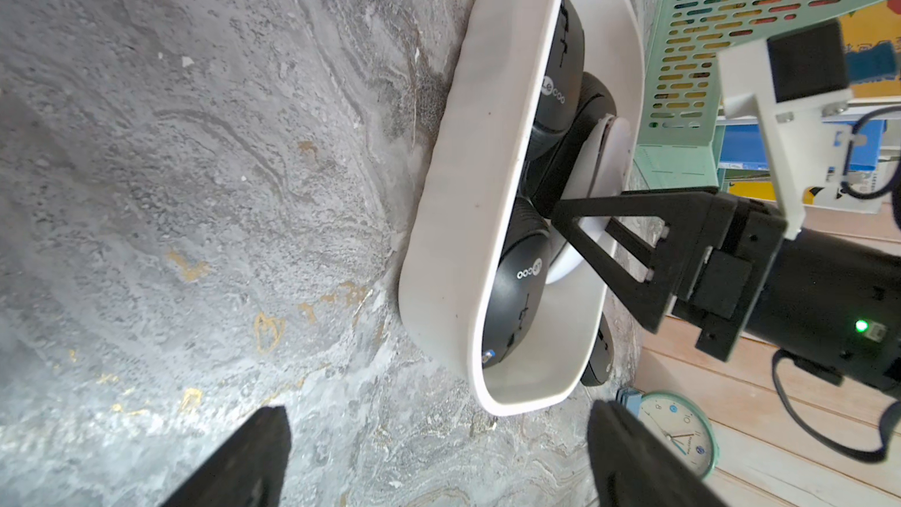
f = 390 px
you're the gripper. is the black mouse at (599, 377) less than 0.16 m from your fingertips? no
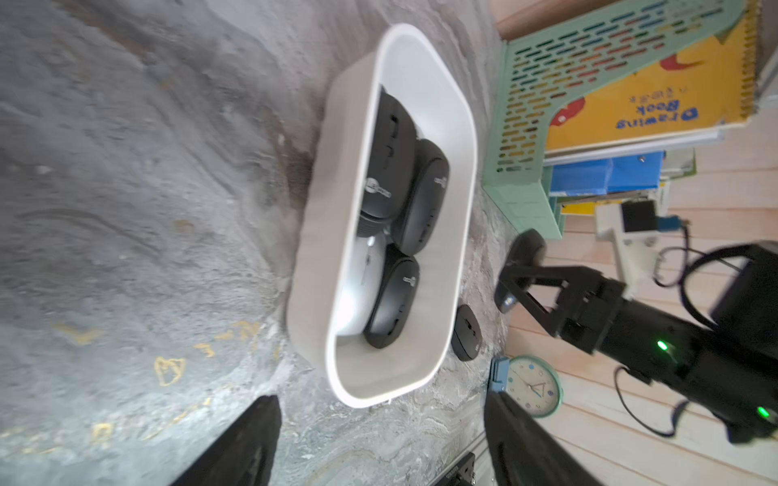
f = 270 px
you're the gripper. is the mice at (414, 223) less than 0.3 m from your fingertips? yes
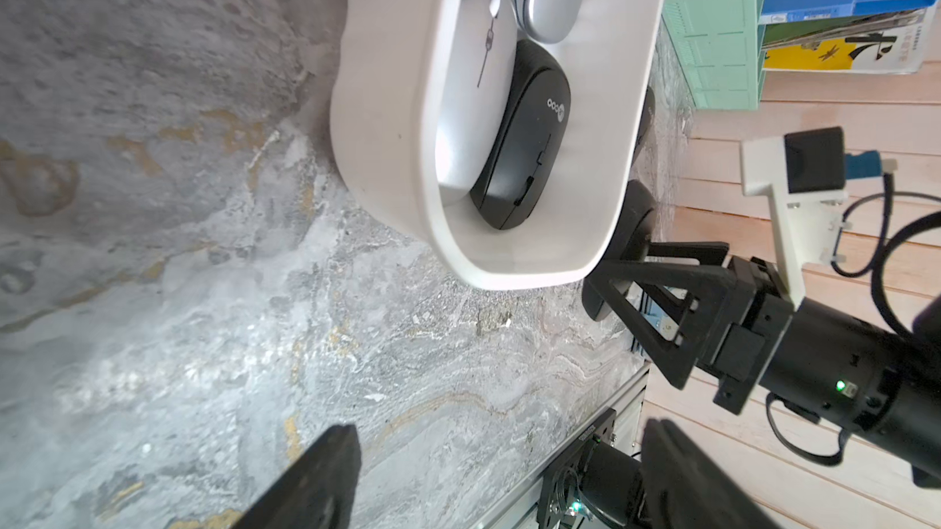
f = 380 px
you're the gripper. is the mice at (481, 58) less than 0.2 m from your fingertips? yes
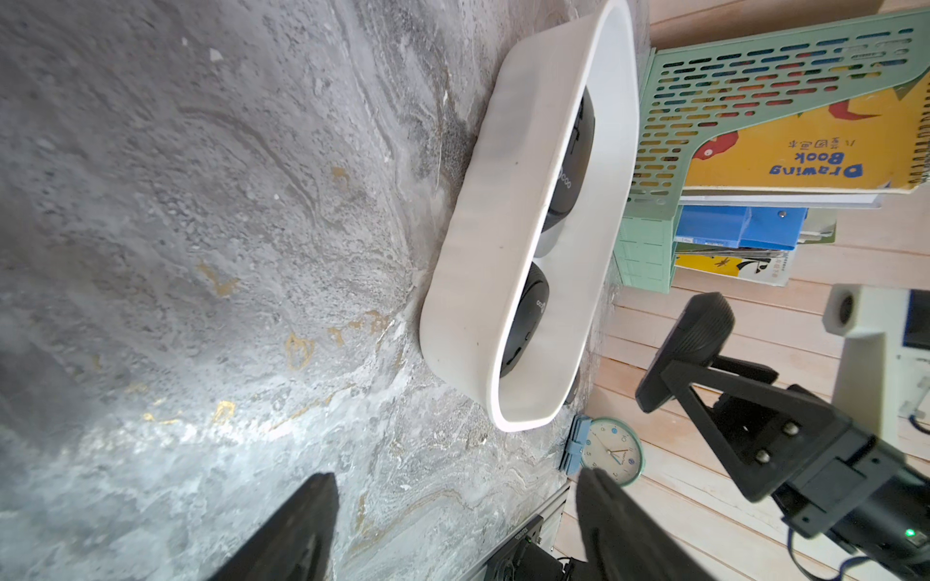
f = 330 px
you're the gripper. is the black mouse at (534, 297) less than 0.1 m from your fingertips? no
